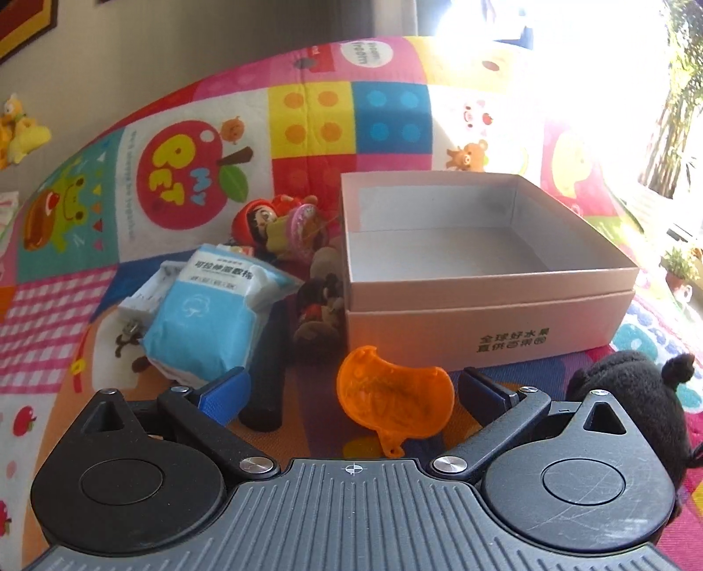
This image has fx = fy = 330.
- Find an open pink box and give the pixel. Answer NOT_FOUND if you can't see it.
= (483,307)
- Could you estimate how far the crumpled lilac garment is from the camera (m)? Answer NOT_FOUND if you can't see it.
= NOT_FOUND
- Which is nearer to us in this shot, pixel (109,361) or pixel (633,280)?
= pixel (633,280)
